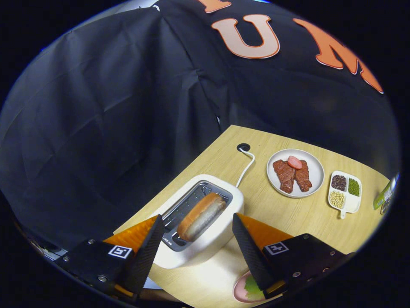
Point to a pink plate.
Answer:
(240, 293)

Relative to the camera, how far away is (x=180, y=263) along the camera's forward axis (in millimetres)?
143

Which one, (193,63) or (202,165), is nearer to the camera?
(202,165)

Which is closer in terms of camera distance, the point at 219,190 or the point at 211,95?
the point at 219,190

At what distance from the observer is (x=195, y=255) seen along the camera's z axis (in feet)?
0.510

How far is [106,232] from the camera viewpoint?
0.659 meters

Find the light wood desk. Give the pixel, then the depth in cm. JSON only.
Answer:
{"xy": [296, 213], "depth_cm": 28.6}

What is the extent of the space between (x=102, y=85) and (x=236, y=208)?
78.6cm

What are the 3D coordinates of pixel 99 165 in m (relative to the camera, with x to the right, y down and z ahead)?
(-0.561, 0.063, 0.590)

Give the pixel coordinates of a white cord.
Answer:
(247, 167)

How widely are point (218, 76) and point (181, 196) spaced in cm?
78.7

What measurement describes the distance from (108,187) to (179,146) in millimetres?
568

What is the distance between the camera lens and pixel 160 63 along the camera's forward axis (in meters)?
0.621

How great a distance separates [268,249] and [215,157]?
489mm

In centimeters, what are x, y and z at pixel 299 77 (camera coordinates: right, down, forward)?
(38.6, -35.7, 38.2)

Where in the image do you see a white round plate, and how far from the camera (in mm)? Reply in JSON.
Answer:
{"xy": [315, 171], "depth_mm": 352}

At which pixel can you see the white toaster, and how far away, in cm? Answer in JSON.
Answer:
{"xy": [215, 239], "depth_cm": 17.1}

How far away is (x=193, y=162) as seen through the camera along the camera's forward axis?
0.557 meters

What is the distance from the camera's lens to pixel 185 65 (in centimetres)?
70.5

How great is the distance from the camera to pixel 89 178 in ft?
1.837

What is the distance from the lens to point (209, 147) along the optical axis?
612 mm

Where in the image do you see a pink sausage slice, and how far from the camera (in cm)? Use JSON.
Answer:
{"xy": [294, 162], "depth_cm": 38.1}
